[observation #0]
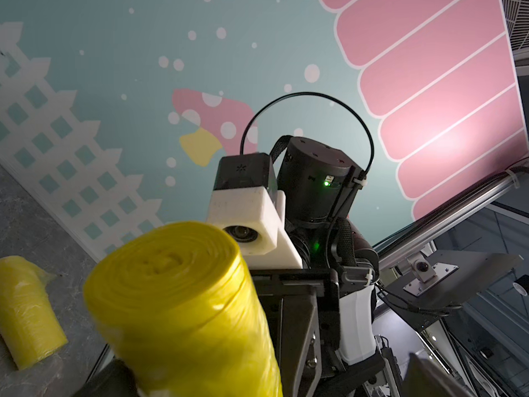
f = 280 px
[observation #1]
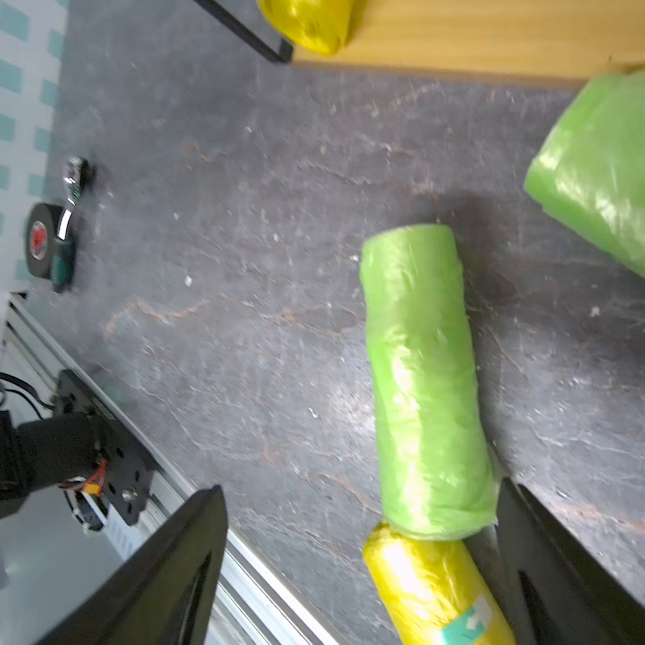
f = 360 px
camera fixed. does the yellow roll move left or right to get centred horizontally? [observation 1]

left

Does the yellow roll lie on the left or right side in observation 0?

left

